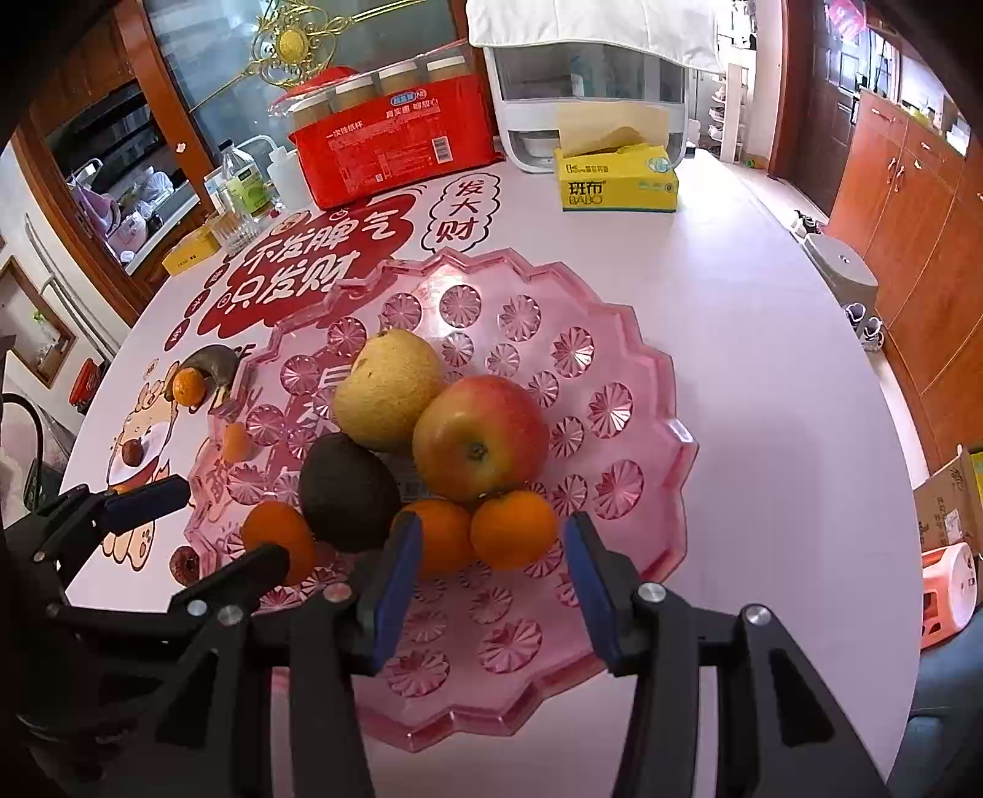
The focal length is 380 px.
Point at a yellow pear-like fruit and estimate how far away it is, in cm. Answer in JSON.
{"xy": [397, 375], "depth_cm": 18.9}
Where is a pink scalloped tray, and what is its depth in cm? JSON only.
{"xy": [489, 644], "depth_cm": 14.1}
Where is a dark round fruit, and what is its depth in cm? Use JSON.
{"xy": [349, 494], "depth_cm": 17.3}
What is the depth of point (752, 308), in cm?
26.0
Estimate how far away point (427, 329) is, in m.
0.250
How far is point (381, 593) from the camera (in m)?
0.078
